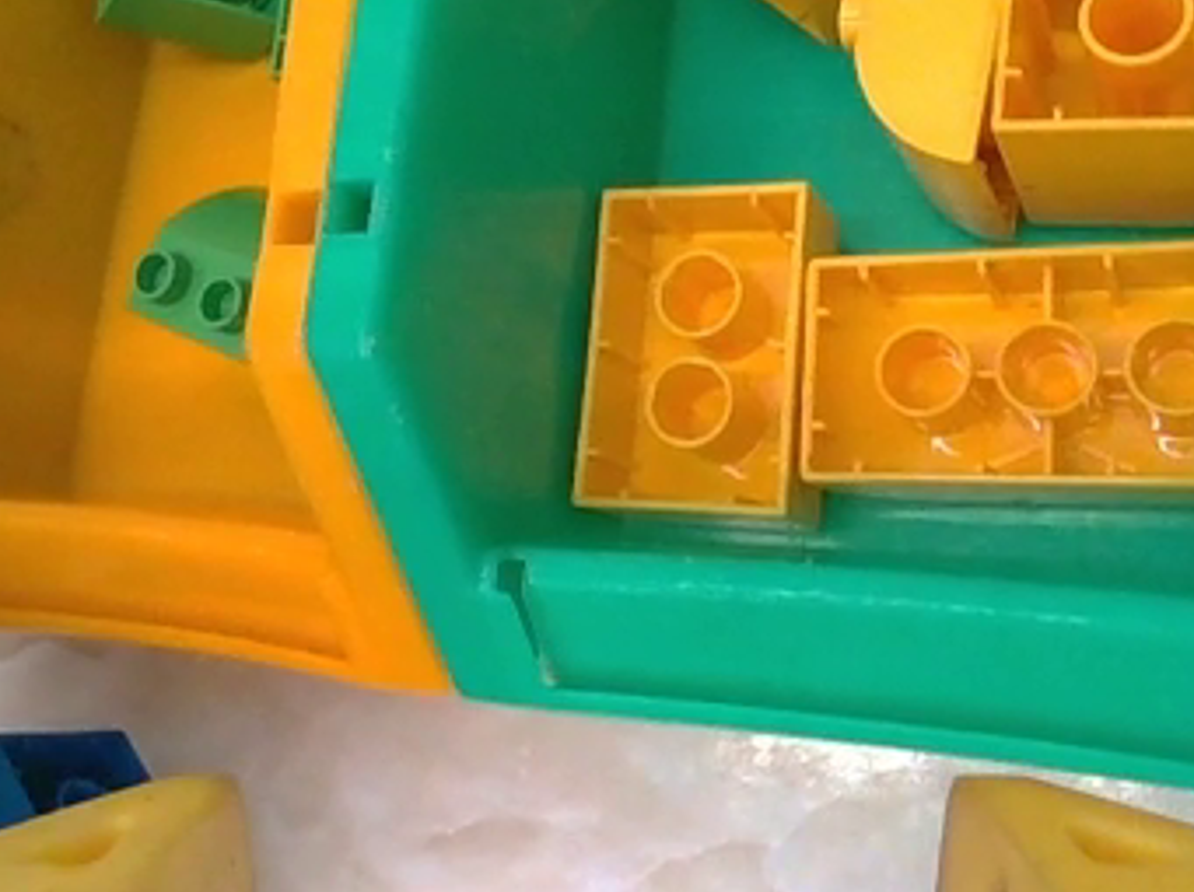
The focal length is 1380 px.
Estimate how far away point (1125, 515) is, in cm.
18.8
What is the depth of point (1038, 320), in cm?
18.1
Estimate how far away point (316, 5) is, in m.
0.175
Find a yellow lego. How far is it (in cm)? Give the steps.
Position in the image: (702, 267)
Edge pixels: (693, 509), (715, 188)
Span in pixels = √((715 - 693)² + (509 - 188)²) = 322 px
True span ≈ 4.6 cm
Distance = focal length · true span / span in pixels = 1380 · 4.6 / 322 = 19.7 cm
